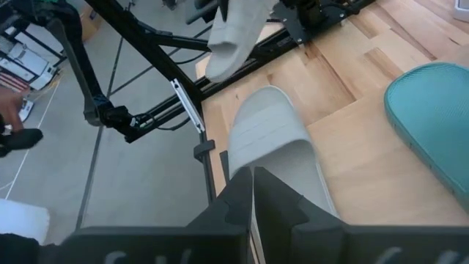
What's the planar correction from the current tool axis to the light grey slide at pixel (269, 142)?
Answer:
28 mm right, then 43 mm down.
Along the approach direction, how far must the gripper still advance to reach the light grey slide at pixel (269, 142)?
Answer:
140 mm.
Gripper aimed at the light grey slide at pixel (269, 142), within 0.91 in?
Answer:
Nope
